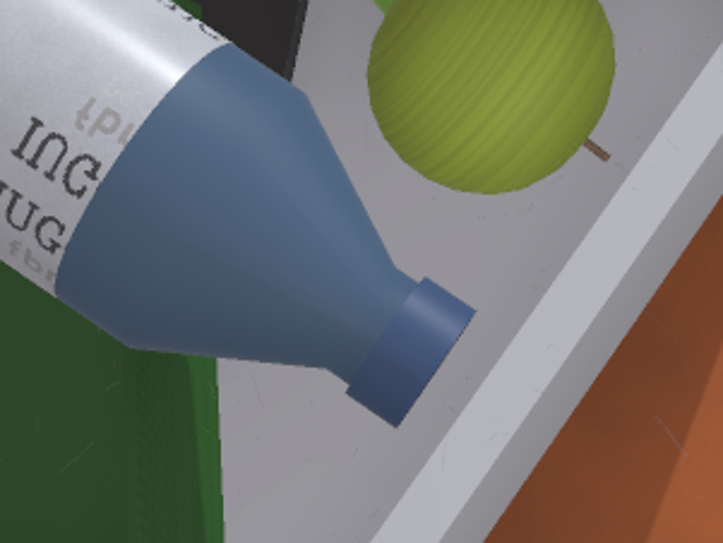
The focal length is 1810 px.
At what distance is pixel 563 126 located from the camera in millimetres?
478

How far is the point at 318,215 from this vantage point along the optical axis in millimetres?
365

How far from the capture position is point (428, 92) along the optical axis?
474mm

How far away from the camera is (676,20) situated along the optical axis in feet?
1.91
